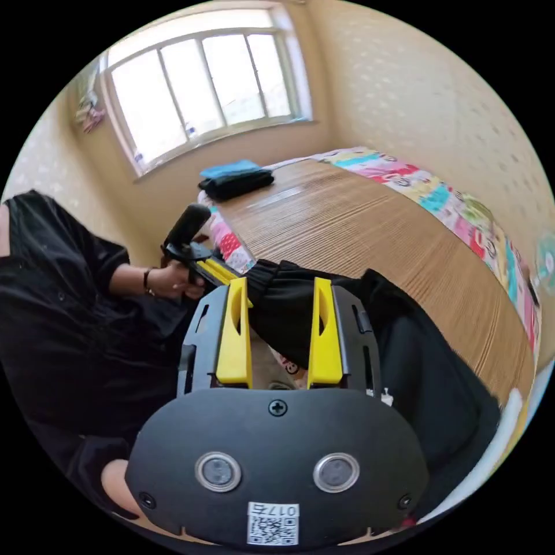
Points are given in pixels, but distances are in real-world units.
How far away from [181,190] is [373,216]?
1.62 m

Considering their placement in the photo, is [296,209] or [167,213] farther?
[167,213]

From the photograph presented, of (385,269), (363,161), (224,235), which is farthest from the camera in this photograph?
(363,161)

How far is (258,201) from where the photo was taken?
753 mm

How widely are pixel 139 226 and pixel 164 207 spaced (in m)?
0.36

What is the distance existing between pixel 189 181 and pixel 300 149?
1.26 metres

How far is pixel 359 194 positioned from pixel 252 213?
21.71 inches

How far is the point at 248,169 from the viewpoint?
76.9 centimetres

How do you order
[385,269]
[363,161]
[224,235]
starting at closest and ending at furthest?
[385,269] → [224,235] → [363,161]

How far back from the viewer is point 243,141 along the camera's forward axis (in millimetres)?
1180

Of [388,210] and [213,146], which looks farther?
[213,146]

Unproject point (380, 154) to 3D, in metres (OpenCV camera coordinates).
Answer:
(1.062, -1.324, 1.114)

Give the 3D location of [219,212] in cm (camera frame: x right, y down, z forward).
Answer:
(-29.1, -36.3, 74.3)

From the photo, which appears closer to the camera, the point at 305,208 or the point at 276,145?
the point at 305,208

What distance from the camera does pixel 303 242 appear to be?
21.14 inches

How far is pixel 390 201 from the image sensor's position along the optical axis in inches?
24.75

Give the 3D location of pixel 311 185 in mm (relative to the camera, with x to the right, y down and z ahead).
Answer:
(193, -548, 787)

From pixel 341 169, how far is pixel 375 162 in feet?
1.43

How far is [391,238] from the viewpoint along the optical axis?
49.6 cm

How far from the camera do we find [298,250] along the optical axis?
0.52 m

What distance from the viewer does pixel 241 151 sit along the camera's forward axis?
4.102ft

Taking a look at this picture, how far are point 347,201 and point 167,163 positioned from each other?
1538 millimetres

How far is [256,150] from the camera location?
4.244 ft
